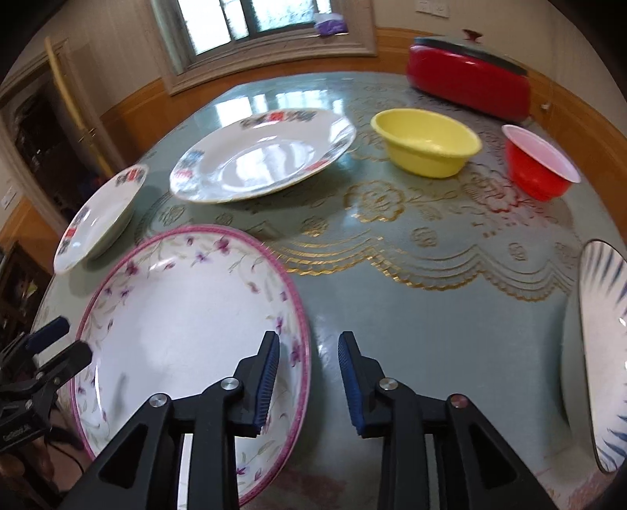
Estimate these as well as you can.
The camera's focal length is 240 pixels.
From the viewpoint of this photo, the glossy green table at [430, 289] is 14.9 centimeters away.
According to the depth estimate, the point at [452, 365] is 12.0 centimeters from the camera.
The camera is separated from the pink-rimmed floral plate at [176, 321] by 15.5 centimeters.
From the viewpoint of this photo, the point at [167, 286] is 17.3 centimeters away.
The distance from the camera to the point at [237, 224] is 21.0 centimeters.
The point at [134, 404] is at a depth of 12.2 centimeters.
